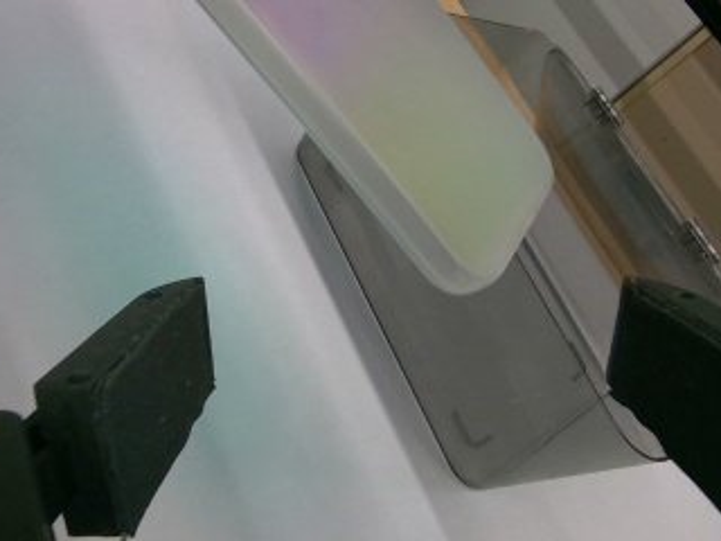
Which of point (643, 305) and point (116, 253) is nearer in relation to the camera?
point (643, 305)

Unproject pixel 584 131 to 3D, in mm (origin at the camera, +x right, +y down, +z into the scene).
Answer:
(150, -92, 323)

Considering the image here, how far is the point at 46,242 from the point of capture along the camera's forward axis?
201 mm

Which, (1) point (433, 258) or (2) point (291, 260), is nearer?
(1) point (433, 258)

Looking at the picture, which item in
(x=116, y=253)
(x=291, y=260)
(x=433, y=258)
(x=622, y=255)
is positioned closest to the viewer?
(x=433, y=258)

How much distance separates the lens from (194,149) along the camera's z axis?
10.26 inches

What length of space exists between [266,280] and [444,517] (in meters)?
0.142

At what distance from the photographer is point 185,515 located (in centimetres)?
18.0

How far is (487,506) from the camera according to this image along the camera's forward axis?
9.65 inches

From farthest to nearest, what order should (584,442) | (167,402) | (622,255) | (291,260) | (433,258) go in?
1. (622,255)
2. (291,260)
3. (584,442)
4. (433,258)
5. (167,402)

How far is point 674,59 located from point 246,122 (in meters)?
1.299

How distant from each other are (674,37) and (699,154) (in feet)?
0.949

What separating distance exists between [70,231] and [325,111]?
0.513 feet

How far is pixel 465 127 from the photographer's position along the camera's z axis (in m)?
0.130

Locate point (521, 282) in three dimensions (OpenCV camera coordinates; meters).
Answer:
(0.062, 0.005, 0.188)

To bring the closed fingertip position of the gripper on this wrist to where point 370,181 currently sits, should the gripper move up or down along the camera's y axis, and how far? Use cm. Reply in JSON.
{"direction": "up", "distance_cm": 2.6}

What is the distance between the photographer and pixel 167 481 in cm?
18.2

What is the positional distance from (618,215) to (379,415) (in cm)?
20.9

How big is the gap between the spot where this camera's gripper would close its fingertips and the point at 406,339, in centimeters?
13.9

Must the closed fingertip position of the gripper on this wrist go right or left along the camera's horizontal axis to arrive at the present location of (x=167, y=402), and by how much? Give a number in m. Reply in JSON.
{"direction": "left", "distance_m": 0.041}

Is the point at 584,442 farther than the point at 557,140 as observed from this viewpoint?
No

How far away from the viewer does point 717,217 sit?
1.197 meters

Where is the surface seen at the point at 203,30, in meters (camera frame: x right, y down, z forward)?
(-0.098, -0.151, 0.308)

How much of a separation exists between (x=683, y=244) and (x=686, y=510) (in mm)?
177

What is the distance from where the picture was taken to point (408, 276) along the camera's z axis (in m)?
0.237

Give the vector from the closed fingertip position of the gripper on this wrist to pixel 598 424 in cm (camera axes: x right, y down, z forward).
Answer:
(7.6, 5.0, 6.3)

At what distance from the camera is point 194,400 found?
8.9 centimetres
